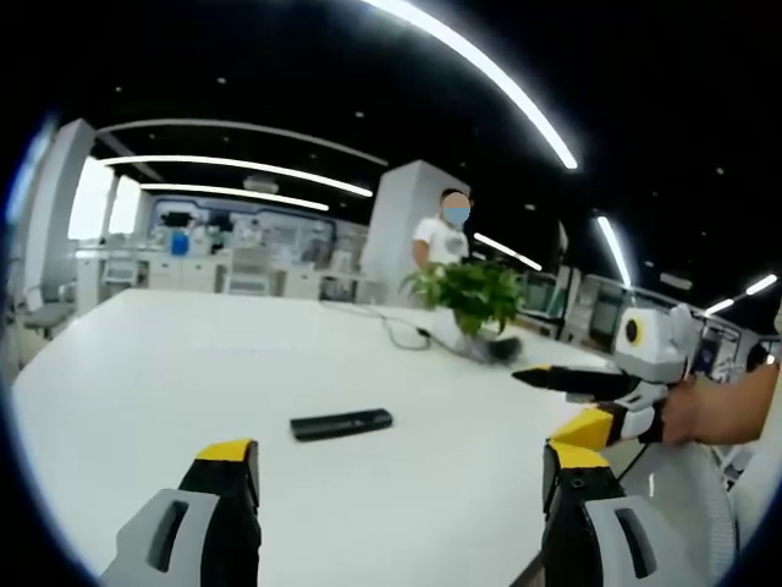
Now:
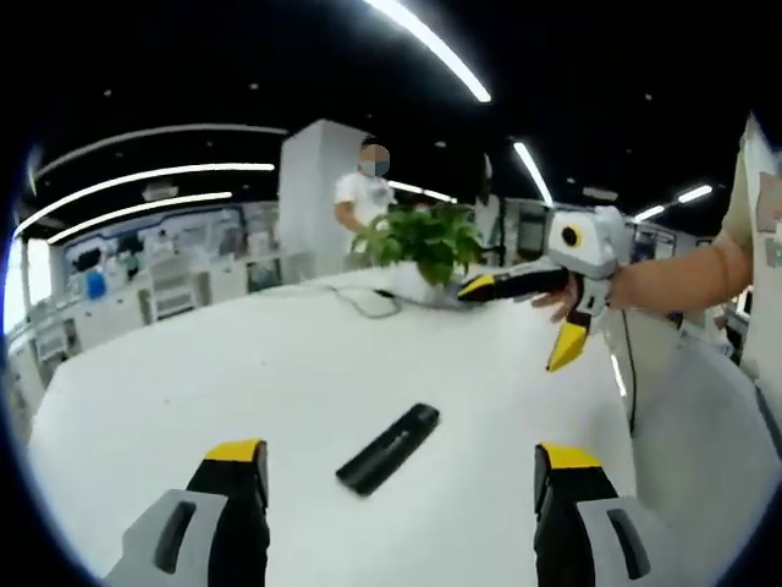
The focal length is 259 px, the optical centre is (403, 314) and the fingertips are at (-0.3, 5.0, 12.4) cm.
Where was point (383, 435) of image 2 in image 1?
[338, 415]
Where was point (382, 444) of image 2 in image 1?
[334, 419]
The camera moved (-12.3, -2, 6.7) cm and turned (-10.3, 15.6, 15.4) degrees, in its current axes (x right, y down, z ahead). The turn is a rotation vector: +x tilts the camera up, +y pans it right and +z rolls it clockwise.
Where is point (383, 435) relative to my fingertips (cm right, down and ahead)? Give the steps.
In image 1: (338, 415)
Lens distortion: small
With the camera's turn undone = (338, 415) rotated by (10.3, -15.6, -15.4) degrees = (288, 395)
Disparity in x = 288 - 383 = -95 px
Pixels from centre = 288 - 403 = -115 px
Depth = (focal length × move right - pixels from centre × move ahead) / disparity = (259 × (-12.3) - (-115) × 6.7) / (-95) = (-3185.7 - (-770.5)) / (-95) = -2415.2 / (-95) = 25.4 cm
Right of the camera ≈ -2.2 cm
Down from the camera ≈ 12.8 cm
From the fingertips = (right, down, depth) - fingertips = (-2.2, 12.8, 25.4) - (-0.3, 5.0, 12.4) = (-1.9, 7.8, 13.0) cm
Between the fingers? no
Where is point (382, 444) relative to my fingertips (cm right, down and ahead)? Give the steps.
In image 1: (334, 419)
Lens distortion: small
With the camera's turn undone = (334, 419) rotated by (10.3, -15.6, -15.4) degrees = (286, 400)
Disparity in x = 286 - 382 = -96 px
Pixels from centre = 286 - 403 = -117 px
Depth = (focal length × move right - pixels from centre × move ahead) / disparity = (259 × (-12.3) - (-117) × 6.7) / (-96) = (-3185.7 - (-783.9)) / (-96) = -2401.8 / (-96) = 25.0 cm
Right of the camera ≈ -2.2 cm
Down from the camera ≈ 13.6 cm
From the fingertips = (right, down, depth) - fingertips = (-2.2, 13.6, 25.0) - (-0.3, 5.0, 12.4) = (-1.9, 8.6, 12.6) cm
Between the fingers? no
